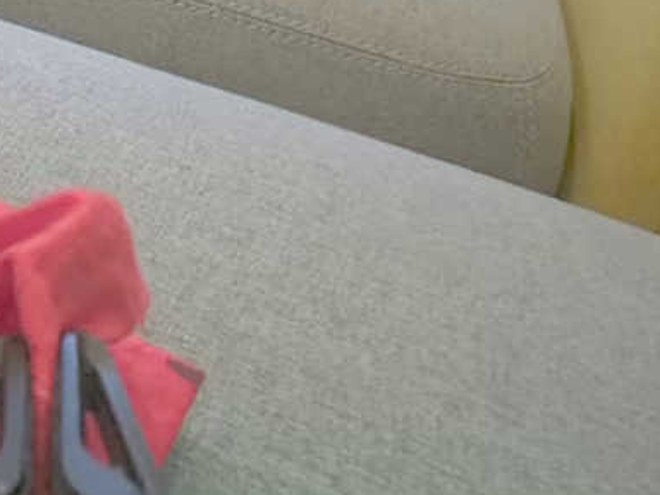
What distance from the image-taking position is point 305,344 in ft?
0.667

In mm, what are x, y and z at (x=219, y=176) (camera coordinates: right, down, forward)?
(-32, -21, 255)

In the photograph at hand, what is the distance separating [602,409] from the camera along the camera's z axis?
0.227 m

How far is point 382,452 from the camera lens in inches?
7.32

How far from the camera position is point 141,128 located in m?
0.266

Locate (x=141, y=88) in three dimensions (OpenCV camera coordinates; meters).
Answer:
(-0.064, -0.056, 0.297)

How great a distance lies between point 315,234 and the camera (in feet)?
0.805

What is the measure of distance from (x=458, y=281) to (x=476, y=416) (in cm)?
5.3

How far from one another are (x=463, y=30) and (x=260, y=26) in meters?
0.108

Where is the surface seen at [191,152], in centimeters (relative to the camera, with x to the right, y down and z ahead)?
(-4.1, -3.0, 26.5)

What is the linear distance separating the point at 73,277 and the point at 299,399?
8.8cm

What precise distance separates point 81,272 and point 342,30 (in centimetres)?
38.8

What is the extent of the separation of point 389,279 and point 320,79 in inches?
10.09

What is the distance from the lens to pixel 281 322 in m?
0.207

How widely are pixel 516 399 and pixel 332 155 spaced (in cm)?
11.6

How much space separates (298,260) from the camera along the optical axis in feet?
0.758

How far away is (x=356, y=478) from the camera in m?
0.178

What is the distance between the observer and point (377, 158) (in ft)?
1.036
